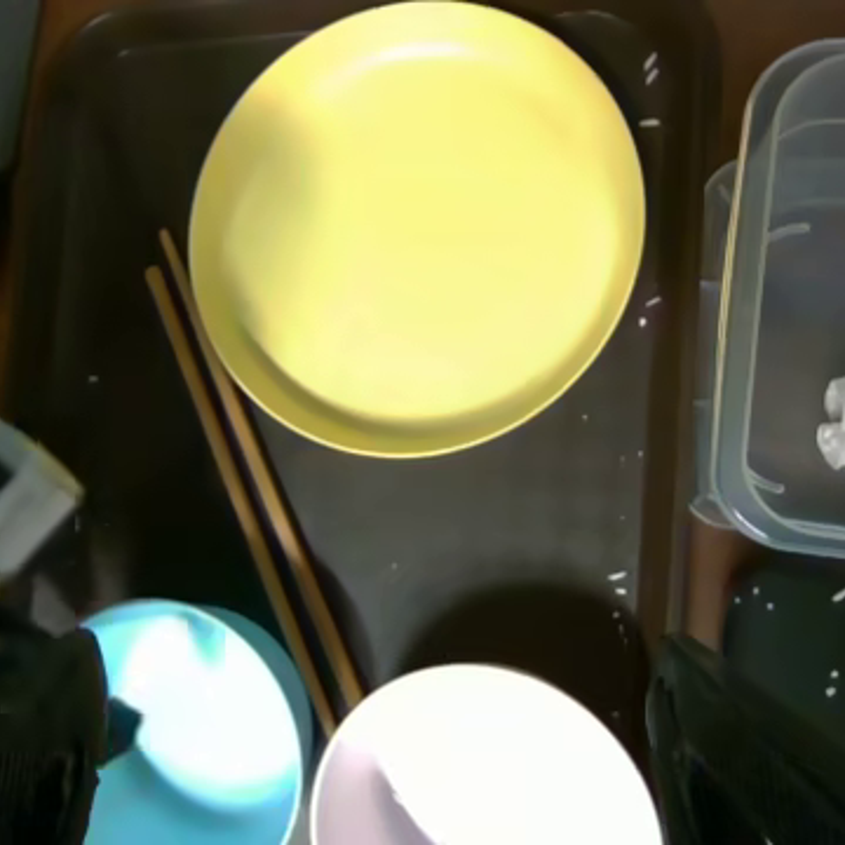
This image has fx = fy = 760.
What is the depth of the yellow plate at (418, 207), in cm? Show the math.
Real size ~ 18.6 cm
Opposite edges: (251, 393), (583, 61)
Size in pixels = sqrt((583 - 251)**2 + (393 - 61)**2) = 470 px
Depth = focal length * real size / size in pixels = 760 * 18.6 / 470 = 30.1 cm
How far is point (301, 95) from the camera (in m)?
0.33
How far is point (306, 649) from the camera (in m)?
0.32
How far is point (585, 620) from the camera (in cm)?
29.6
